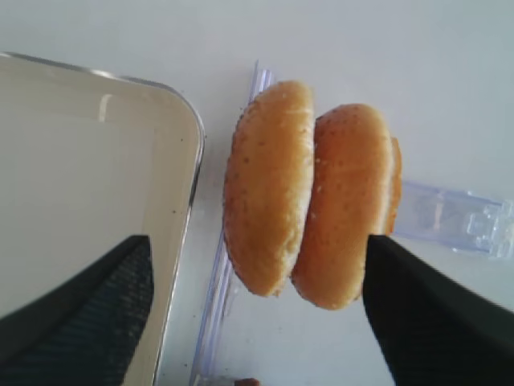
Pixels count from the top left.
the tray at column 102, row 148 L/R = left
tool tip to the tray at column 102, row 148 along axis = 12.2 cm
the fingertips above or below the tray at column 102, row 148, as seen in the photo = below
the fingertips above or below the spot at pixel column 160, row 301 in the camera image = above
